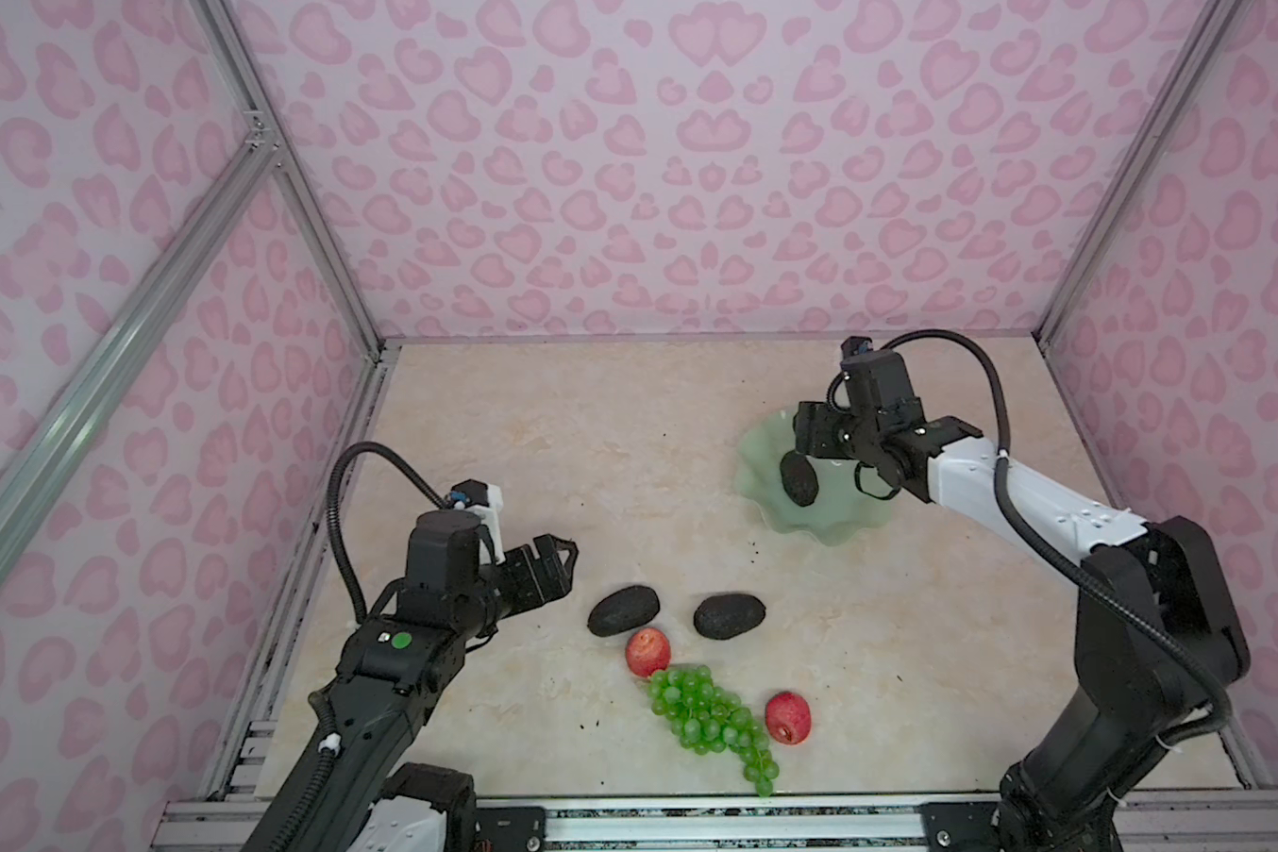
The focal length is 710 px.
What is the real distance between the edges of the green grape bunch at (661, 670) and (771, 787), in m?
0.172
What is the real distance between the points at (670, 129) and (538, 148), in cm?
18.9
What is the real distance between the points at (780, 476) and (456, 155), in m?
0.656
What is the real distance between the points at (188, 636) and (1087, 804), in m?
0.952
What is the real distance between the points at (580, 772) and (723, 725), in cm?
17.4
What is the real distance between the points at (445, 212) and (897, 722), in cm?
93.5
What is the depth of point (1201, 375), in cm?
93.0
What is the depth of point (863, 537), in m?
0.984
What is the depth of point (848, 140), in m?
0.996
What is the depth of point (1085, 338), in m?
1.171
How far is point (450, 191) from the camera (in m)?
1.050
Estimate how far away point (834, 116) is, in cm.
97.0
